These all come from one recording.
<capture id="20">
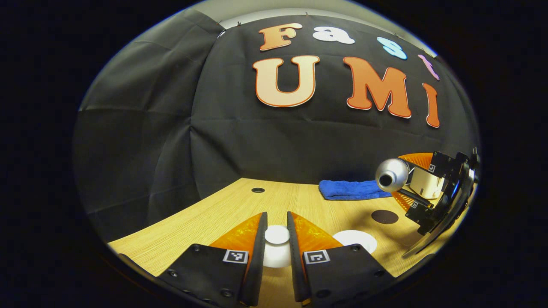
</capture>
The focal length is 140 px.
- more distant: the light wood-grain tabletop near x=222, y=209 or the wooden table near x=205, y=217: The light wood-grain tabletop.
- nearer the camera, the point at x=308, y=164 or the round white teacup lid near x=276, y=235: The round white teacup lid near x=276, y=235.
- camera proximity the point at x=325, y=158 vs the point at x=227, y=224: The point at x=227, y=224.
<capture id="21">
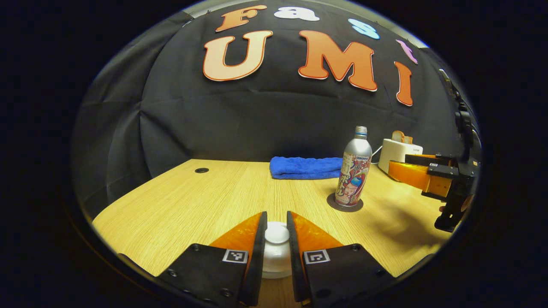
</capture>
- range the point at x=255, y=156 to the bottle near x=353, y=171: 43.6 cm.
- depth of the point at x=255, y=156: 60.3 cm.
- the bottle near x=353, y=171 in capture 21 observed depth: 24.3 cm.
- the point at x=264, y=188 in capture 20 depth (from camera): 59.1 cm.
